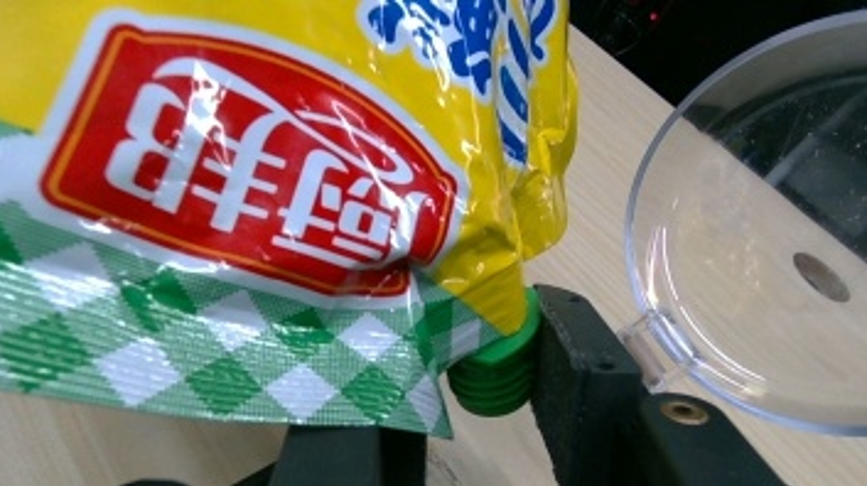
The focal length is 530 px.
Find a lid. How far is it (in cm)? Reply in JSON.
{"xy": [792, 214], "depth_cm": 12.2}
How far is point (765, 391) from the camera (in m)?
0.117
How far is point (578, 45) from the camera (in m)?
0.540
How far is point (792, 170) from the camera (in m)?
0.121
